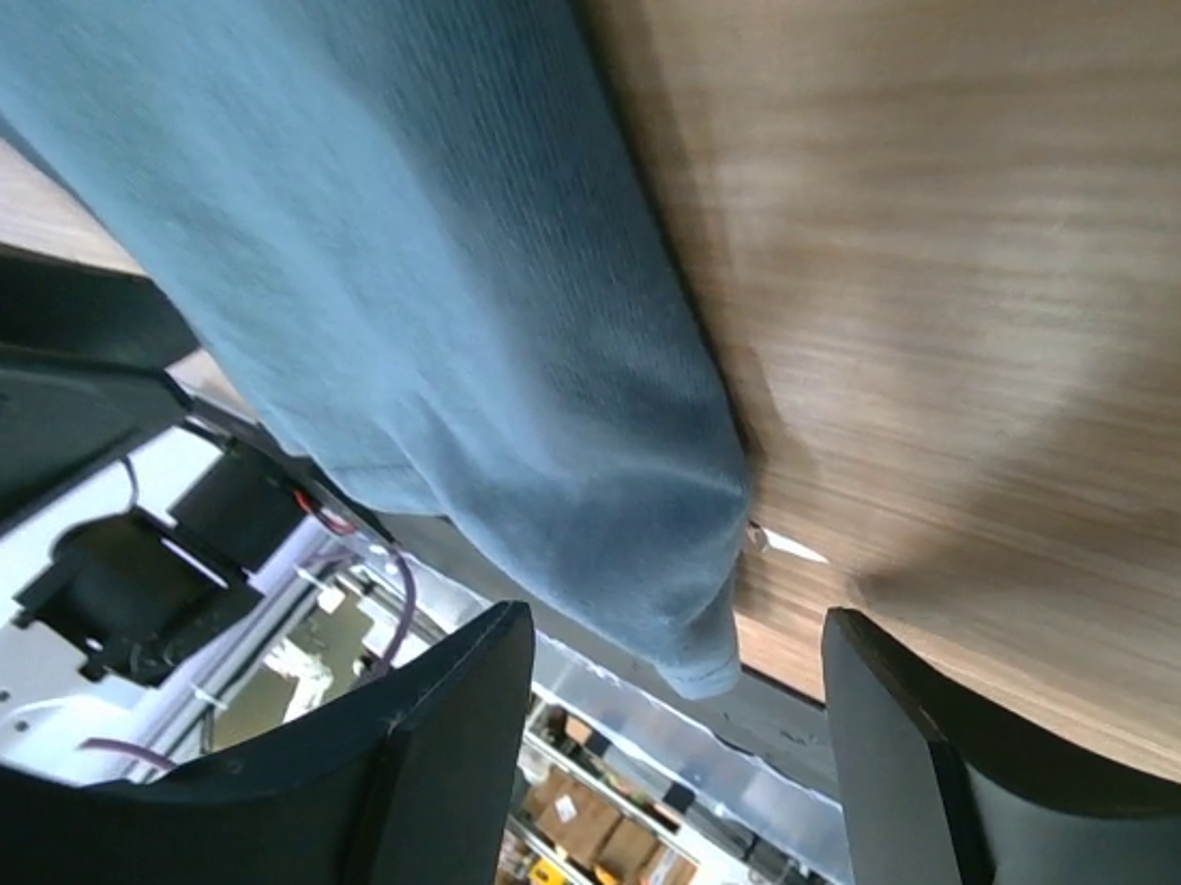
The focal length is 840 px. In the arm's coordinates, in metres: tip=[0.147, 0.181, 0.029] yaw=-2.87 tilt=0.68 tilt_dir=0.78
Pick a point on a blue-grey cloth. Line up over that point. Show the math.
Blue-grey cloth: pixel (339, 230)
Going straight down, the gripper lands at: (673, 614)
Gap right in the picture ≈ -0.066 m
Gap up in the picture ≈ 0.046 m
Picture right, in the arm's axes = (cos(yaw), sin(yaw)) = (cos(-2.87), sin(-2.87)) = (-0.963, -0.268)
Picture up, in the arm's axes = (-sin(yaw), cos(yaw)) = (0.268, -0.963)
Move = gap right × picture right + gap up × picture up = -0.066 × (-0.963, -0.268) + 0.046 × (0.268, -0.963) = (0.076, -0.027) m
Target = tip + move = (0.147, 0.181) + (0.076, -0.027) = (0.223, 0.154) m
Distance to move = √(0.076² + (-0.027)²) = 0.081 m
Already lined up (within 0.02 m)? 0.081 ≥ 0.02, so no
